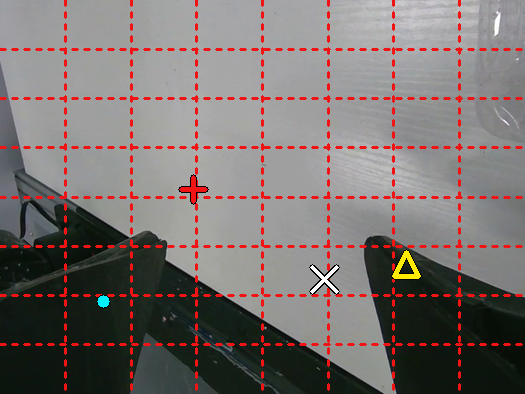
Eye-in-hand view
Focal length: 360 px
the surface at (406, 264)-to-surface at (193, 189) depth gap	8.9 inches
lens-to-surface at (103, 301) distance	3.8 inches
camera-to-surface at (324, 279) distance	10.2 inches
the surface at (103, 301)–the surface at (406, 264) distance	3.5 inches
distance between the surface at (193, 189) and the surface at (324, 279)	5.8 inches
